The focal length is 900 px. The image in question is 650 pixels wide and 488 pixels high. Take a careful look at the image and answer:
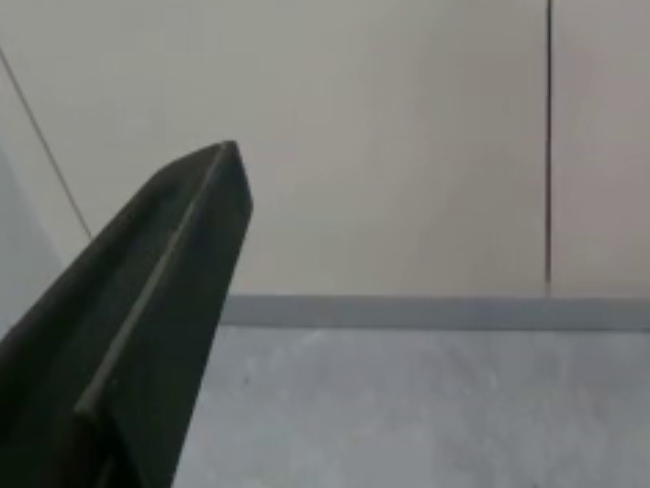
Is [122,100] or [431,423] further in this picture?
[431,423]

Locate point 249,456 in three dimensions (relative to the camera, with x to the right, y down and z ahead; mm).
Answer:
(-65, 195, 859)

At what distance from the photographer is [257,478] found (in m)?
0.841

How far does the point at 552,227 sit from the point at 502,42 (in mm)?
184

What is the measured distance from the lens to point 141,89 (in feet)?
2.321

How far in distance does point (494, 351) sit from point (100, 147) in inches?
16.21

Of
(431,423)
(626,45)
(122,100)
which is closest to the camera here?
(626,45)

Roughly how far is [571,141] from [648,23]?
0.381 ft

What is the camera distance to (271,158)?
2.402 ft

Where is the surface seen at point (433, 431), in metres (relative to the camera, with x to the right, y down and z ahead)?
(0.103, 0.175, 0.839)

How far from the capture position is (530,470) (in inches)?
31.20

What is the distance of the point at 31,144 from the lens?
0.766 m

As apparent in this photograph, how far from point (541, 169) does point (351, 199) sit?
6.30 inches

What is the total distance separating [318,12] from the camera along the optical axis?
24.66 inches

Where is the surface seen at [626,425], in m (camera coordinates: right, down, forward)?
(0.279, 0.171, 0.802)

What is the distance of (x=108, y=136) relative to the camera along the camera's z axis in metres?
0.746

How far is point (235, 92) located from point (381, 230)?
0.170 meters

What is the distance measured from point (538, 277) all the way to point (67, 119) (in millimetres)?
404

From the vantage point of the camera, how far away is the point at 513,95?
0.643m

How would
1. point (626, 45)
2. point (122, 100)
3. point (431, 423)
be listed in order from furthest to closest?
point (431, 423), point (122, 100), point (626, 45)

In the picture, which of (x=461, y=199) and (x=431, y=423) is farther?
(x=431, y=423)

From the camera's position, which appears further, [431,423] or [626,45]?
[431,423]

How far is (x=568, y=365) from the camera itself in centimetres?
85.9
